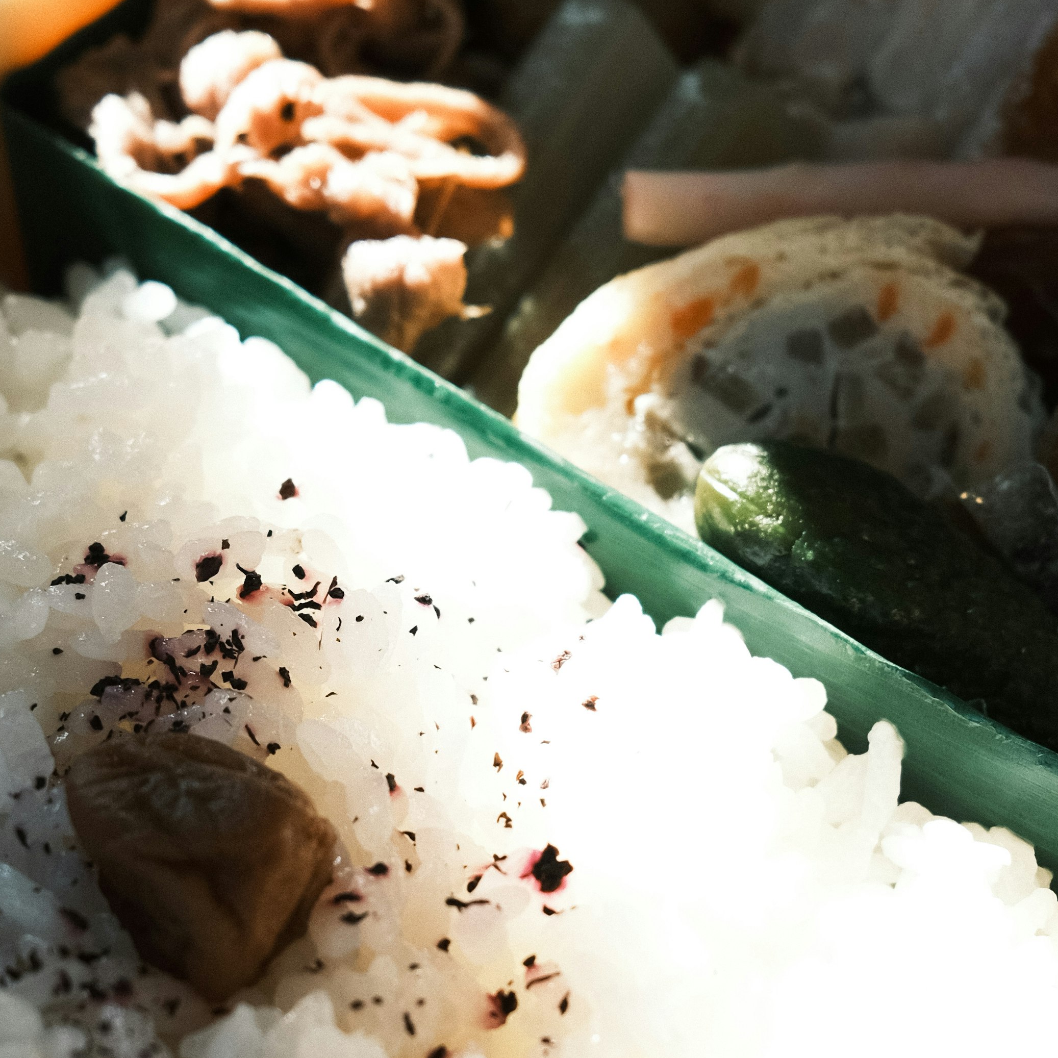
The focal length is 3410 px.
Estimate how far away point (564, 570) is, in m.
0.254
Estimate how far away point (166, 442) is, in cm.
26.2
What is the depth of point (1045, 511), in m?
0.268
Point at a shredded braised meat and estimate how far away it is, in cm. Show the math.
Location: (311, 119)
Edges: (100, 43), (511, 225)
Apparent size = sqrt((511 - 100)**2 + (225 - 43)**2) = 449 px
True size ~ 3.7 cm
Distance from the camera = focal length * true size / apparent size = 3410 * 3.7 / 449 = 28.1 cm
